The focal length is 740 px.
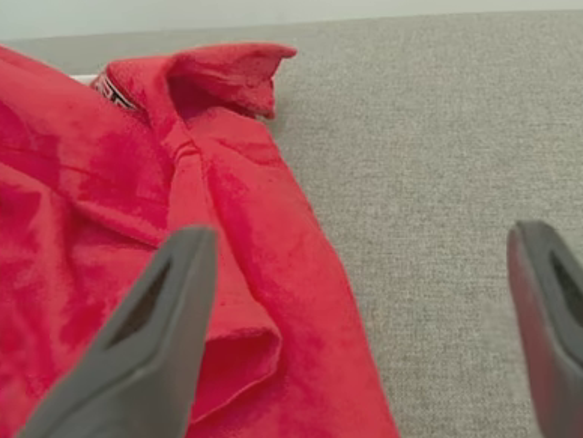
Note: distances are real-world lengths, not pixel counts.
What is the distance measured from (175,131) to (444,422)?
0.146 metres

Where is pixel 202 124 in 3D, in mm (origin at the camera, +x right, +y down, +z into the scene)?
(-34, -37, 290)

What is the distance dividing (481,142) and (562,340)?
0.230m

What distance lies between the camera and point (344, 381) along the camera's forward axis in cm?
20.1

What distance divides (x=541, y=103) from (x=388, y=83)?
0.251 feet

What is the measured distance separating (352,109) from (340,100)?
0.012m

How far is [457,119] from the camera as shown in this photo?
321mm

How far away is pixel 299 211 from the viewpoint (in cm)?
24.7

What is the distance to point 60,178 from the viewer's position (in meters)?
0.284

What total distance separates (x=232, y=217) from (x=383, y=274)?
0.055 meters

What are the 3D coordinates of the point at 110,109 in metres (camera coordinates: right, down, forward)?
(-0.069, -0.043, 0.297)

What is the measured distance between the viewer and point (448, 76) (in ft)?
1.179

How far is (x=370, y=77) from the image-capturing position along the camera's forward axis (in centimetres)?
36.9

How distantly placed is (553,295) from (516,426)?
0.123 meters

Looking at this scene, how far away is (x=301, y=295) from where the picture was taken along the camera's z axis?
0.221m

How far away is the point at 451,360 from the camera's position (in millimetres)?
219

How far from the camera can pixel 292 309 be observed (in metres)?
0.218

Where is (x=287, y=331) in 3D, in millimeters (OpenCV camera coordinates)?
(-1, 32, 213)
